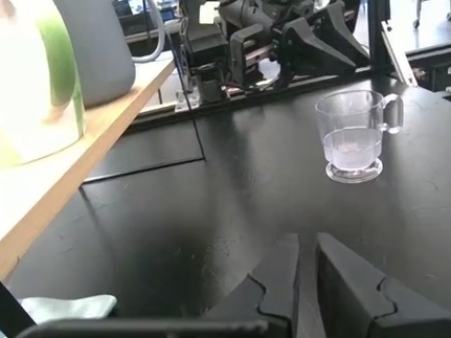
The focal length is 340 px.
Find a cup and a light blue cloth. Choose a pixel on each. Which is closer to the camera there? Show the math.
Cup: pixel (353, 126), depth: about 35.2 cm
Light blue cloth: pixel (46, 309), depth: about 26.7 cm
Comparison: 26.7 < 35.2
Answer: light blue cloth
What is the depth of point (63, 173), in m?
0.165
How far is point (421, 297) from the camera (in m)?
0.065
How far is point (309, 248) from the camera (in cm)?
29.9
